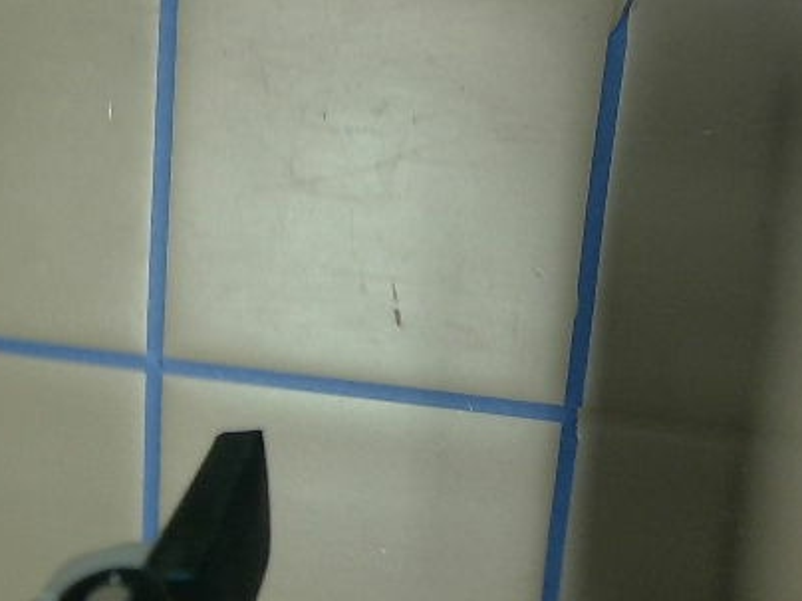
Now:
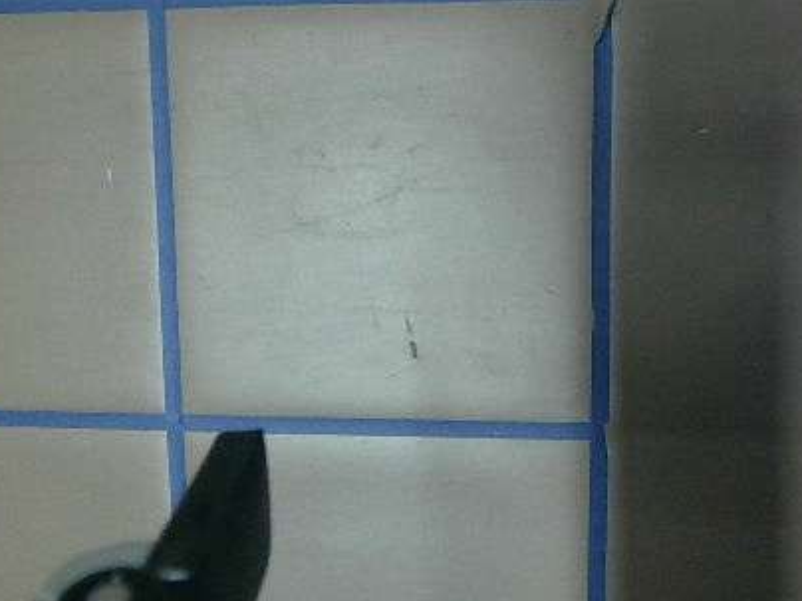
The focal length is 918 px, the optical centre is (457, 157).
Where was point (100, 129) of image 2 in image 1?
[103, 65]
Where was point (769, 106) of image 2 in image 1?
[776, 114]
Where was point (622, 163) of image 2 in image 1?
[624, 155]
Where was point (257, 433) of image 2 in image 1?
on the gripper
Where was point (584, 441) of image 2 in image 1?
[556, 423]
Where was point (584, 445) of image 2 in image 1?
[556, 426]
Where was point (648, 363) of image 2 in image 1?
[626, 354]
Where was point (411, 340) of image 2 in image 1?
[396, 307]
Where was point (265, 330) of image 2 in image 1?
[251, 282]
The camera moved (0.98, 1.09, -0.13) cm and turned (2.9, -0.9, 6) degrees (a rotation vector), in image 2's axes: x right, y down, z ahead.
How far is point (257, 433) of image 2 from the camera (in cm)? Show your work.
Match in image 1: it moves with the camera, so can't triangulate
Estimated depth ≈ 14.3 cm
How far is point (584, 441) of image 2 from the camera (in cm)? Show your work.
Match in image 1: (556, 423)
Lens distortion: small
Without the rotation = (556, 423) rotated by (-2.9, 0.9, -6) degrees = (603, 462)
Shift in y = 462 - 441 = 21 px
Pixels from centre = 462 - 157 = 305 px
Depth = (focal length · move down - pixels from centre · move ahead) / shift = (918 · 1.09 - 305 · (-0.13)) / 21 = (1000.62 - (-39.65)) / 21 = 1040.27 / 21 = 49.5 cm
